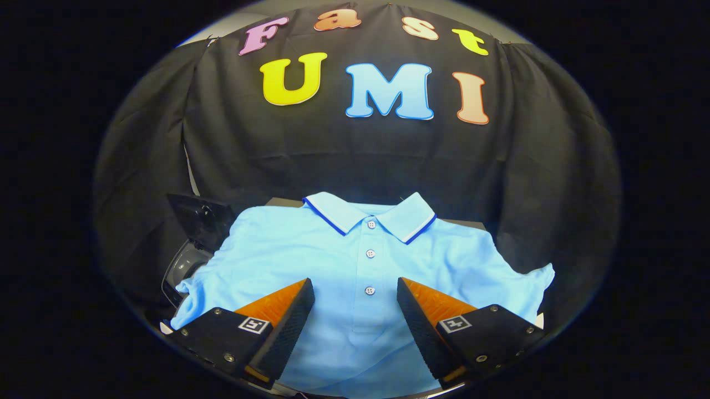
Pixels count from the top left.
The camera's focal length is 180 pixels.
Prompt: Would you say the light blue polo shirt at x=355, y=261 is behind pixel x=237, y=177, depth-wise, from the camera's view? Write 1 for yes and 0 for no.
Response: 0

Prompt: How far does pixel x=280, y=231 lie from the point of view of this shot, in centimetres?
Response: ~19.5 centimetres.

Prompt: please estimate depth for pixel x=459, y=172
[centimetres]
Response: ~69.9 centimetres.

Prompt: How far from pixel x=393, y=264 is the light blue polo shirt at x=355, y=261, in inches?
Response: ~1.5 inches.

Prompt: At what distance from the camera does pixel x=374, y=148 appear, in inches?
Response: ~27.8 inches.

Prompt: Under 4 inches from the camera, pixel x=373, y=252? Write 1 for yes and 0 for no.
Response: 0

